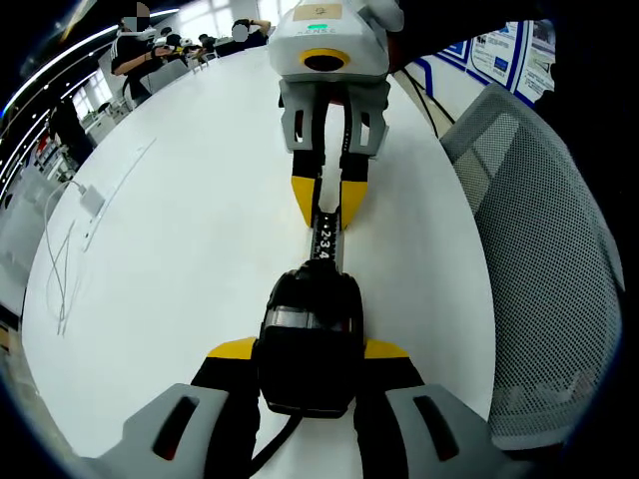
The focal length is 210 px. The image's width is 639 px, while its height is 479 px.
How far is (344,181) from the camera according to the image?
0.17 m

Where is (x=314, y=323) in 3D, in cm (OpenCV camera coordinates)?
(0.0, 2.8, 7.1)

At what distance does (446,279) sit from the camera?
17.4 centimetres

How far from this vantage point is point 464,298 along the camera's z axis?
0.538 feet

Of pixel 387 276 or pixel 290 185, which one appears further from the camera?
pixel 290 185

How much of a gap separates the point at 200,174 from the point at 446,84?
9.062ft

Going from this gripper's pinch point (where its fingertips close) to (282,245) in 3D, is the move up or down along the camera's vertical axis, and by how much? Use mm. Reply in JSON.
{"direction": "up", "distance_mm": 56}

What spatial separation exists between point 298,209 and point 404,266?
0.391 ft

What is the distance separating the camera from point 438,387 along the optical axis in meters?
0.06

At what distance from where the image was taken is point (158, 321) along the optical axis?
6.04 inches

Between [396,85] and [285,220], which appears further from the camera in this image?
[396,85]

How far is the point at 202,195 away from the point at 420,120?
37.8 centimetres

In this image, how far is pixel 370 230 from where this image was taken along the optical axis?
0.665 feet

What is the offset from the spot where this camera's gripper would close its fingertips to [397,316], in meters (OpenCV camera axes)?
(0.067, 0.005, 0.048)

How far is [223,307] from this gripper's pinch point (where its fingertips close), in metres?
0.09

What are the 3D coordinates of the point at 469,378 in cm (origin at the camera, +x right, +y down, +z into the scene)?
(14.7, 12.9, 12.9)

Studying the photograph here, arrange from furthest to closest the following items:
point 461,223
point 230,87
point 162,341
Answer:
point 230,87 > point 461,223 > point 162,341

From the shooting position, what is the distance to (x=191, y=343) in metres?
0.14

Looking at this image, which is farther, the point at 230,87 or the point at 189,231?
the point at 230,87

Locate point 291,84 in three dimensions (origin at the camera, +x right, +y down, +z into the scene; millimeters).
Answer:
(-20, -130, 136)

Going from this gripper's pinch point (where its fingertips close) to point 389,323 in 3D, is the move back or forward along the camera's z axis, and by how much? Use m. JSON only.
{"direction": "forward", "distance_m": 0.046}

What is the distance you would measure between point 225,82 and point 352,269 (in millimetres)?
706

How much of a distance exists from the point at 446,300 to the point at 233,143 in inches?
13.59

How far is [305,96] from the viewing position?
0.14 meters

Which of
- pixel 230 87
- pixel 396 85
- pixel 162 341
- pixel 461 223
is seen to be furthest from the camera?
pixel 230 87

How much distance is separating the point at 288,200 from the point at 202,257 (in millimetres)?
107

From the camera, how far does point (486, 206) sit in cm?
20.8
